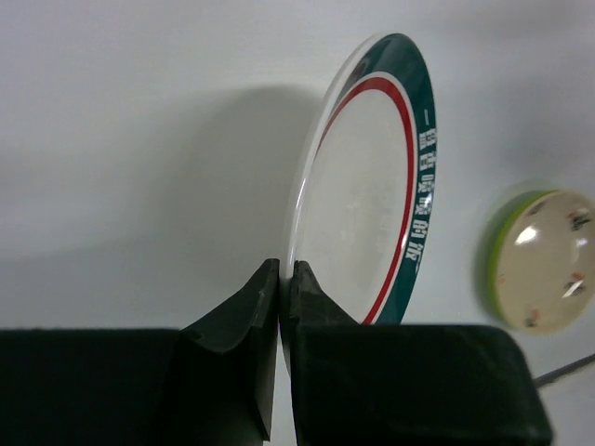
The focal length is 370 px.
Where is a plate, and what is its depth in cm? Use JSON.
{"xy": [542, 257], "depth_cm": 37.8}
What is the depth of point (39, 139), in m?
0.223
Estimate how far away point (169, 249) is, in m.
0.256
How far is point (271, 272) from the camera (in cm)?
12.7
